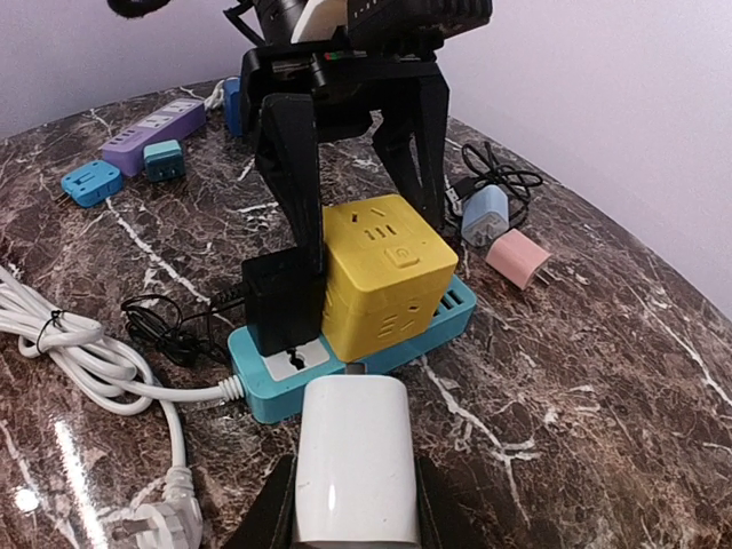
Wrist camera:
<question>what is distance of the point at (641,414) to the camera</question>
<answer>Maybe 0.230 m.</answer>
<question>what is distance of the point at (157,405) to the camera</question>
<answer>Maybe 0.202 m.</answer>
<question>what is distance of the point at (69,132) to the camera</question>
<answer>Maybe 0.444 m.</answer>
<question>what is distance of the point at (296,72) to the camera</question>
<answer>Maybe 0.161 m.</answer>
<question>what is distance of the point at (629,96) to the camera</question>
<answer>Maybe 0.381 m.</answer>
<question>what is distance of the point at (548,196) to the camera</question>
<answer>Maybe 0.443 m.</answer>
